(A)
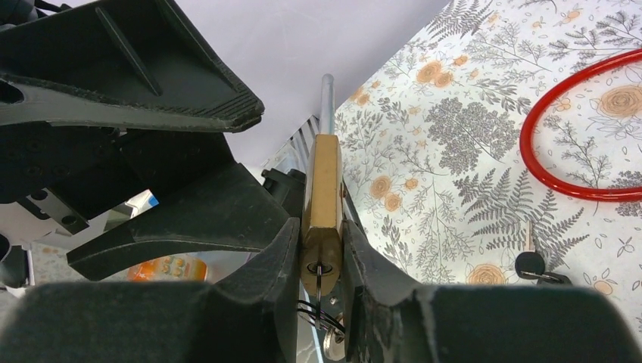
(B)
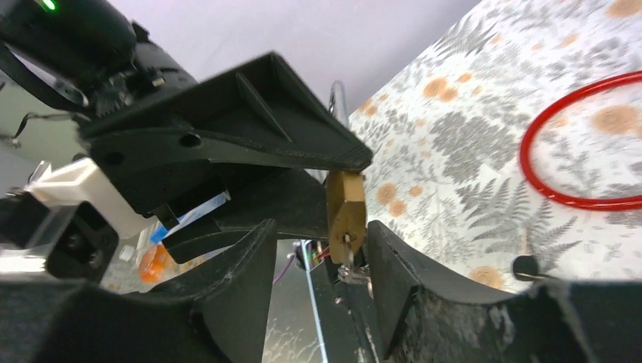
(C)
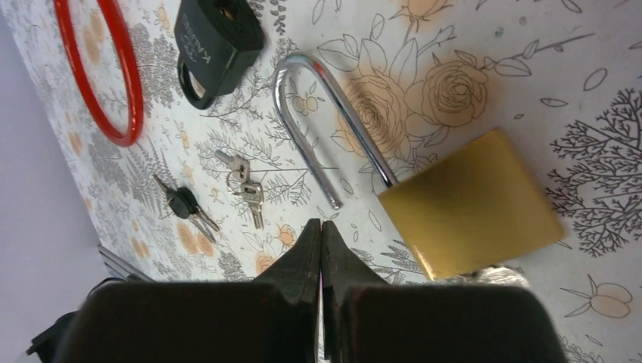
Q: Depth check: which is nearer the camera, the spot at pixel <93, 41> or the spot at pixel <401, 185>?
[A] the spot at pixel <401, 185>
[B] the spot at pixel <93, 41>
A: [A] the spot at pixel <401, 185>
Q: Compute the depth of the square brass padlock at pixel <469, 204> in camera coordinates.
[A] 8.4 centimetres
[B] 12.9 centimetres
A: [B] 12.9 centimetres
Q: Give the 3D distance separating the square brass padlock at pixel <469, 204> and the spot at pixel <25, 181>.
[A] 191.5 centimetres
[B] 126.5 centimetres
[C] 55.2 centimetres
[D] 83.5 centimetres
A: [D] 83.5 centimetres
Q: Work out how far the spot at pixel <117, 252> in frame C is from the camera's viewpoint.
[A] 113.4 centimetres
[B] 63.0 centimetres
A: [B] 63.0 centimetres
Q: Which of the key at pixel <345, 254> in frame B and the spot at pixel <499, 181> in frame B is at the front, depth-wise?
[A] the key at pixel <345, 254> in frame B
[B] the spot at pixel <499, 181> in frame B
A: [A] the key at pixel <345, 254> in frame B
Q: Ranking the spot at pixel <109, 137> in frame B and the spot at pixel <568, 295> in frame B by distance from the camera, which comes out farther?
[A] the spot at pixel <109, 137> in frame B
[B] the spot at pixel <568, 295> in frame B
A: [A] the spot at pixel <109, 137> in frame B
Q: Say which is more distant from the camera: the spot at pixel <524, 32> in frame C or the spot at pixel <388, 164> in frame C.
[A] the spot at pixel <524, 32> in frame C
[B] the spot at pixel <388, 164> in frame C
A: [B] the spot at pixel <388, 164> in frame C
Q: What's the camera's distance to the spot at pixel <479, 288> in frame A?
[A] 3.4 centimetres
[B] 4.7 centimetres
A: [A] 3.4 centimetres
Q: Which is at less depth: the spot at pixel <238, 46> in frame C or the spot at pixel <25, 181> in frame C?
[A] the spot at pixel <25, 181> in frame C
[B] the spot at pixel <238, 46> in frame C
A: [B] the spot at pixel <238, 46> in frame C
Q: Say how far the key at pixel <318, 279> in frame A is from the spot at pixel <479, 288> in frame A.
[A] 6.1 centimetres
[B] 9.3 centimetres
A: [B] 9.3 centimetres
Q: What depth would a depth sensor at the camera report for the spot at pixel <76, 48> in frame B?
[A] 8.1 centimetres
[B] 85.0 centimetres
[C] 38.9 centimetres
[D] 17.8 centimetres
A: [D] 17.8 centimetres
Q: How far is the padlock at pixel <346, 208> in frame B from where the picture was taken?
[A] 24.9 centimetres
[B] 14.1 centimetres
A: [B] 14.1 centimetres
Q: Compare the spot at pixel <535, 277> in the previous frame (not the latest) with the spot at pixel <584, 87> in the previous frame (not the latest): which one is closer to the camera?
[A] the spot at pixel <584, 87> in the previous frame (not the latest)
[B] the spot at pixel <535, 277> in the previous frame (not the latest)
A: [B] the spot at pixel <535, 277> in the previous frame (not the latest)
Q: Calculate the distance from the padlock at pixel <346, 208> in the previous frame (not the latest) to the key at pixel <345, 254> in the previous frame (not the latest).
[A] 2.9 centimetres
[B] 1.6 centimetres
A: [A] 2.9 centimetres
